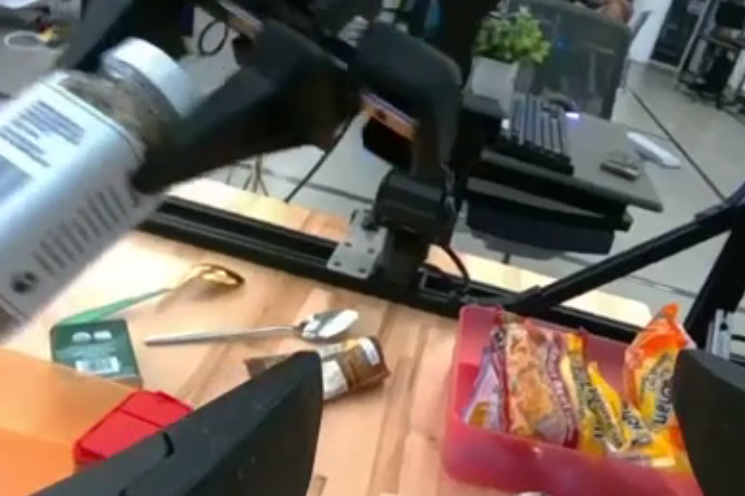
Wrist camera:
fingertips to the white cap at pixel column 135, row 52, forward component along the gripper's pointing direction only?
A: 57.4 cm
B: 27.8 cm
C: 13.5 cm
C
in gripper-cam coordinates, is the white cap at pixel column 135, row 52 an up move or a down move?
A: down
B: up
B
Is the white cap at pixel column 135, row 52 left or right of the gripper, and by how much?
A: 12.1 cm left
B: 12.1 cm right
A
